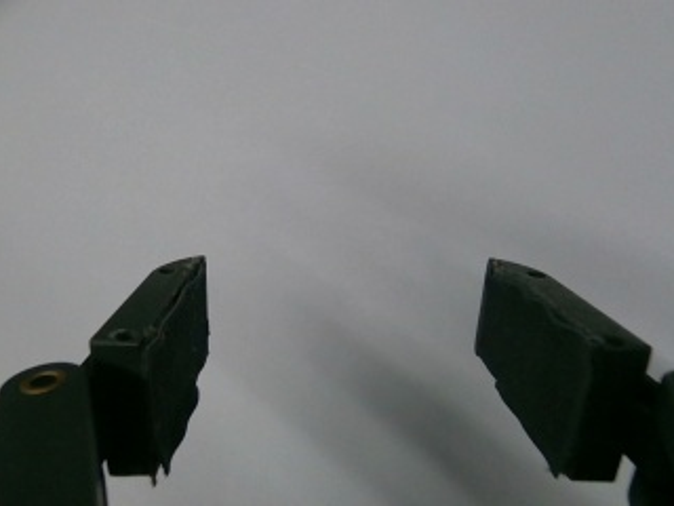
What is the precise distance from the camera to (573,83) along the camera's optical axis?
0.180m

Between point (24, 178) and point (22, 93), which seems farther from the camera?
point (22, 93)

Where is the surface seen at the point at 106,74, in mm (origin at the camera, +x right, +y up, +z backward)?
(-124, 96, -235)

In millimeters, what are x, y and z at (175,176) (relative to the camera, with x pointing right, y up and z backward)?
(-70, 34, -194)

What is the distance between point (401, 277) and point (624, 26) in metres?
0.135

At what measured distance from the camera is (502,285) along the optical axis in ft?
0.307

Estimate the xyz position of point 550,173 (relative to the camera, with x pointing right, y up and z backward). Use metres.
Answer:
(0.073, 0.027, -0.164)

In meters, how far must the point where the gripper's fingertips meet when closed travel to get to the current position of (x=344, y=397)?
0.047

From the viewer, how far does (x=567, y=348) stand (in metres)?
0.075

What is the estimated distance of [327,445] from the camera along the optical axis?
137 mm

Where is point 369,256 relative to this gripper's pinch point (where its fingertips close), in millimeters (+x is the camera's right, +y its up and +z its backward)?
(12, 7, -49)

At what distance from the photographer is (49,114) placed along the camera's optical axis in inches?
9.03

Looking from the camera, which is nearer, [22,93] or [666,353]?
[666,353]

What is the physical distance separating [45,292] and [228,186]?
0.288 feet

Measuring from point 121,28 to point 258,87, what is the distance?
110 mm

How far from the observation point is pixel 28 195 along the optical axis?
0.206 m

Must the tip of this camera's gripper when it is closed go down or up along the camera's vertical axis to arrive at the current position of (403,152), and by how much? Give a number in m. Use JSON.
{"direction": "up", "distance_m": 0.047}

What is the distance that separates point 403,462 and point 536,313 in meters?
0.071

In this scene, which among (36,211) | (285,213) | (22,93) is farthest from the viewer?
(22,93)

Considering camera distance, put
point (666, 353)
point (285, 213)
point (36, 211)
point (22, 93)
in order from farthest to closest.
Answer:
1. point (22, 93)
2. point (36, 211)
3. point (285, 213)
4. point (666, 353)

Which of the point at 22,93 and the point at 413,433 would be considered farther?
the point at 22,93

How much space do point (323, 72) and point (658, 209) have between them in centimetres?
13.8

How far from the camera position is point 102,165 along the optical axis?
0.674 feet

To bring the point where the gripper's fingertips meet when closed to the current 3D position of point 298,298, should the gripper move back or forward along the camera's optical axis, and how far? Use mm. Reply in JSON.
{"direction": "forward", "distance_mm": 47}

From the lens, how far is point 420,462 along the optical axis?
0.430ft

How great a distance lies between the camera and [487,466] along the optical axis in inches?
5.04

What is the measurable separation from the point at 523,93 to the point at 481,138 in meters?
0.026
